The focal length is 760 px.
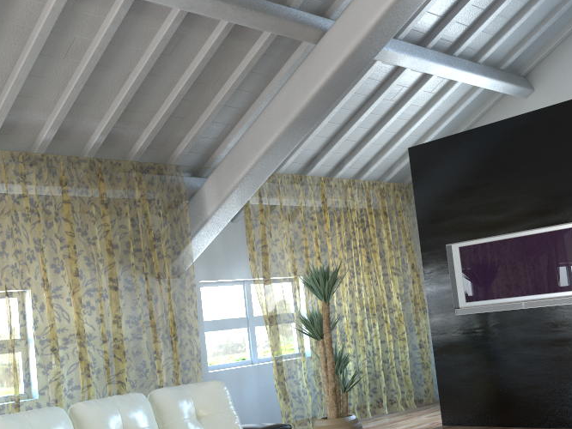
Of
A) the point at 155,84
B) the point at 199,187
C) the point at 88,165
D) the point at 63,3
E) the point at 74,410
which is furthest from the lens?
the point at 88,165

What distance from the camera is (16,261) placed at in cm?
1004

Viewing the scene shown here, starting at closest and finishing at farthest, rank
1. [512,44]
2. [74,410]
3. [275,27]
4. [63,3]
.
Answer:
[74,410]
[63,3]
[275,27]
[512,44]

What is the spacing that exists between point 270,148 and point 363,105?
5.05ft

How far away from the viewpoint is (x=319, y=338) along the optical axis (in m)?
6.28

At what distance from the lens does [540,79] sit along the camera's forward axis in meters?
8.09

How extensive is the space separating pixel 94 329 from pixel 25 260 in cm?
151

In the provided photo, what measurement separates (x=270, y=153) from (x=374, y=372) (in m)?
9.48

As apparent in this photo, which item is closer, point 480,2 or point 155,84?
point 155,84

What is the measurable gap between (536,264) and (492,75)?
2266 mm

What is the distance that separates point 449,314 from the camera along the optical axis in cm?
685

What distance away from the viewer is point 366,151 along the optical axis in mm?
8263

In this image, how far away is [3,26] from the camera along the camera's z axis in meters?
4.92

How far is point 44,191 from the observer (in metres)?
10.8

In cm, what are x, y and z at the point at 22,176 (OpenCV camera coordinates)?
(-538, -78, 1569)

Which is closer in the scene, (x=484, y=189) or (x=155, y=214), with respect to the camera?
(x=484, y=189)

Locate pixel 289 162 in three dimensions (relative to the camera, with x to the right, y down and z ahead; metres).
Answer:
(0.04, -0.52, 7.66)

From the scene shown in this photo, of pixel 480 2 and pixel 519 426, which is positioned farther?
pixel 480 2

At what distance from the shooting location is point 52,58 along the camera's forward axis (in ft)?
17.4

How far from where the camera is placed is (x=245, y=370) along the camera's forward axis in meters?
7.97

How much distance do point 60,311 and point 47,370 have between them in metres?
1.08

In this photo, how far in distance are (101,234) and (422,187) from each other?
238 inches

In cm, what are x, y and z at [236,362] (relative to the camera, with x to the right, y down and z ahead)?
(-53, 159, 809)
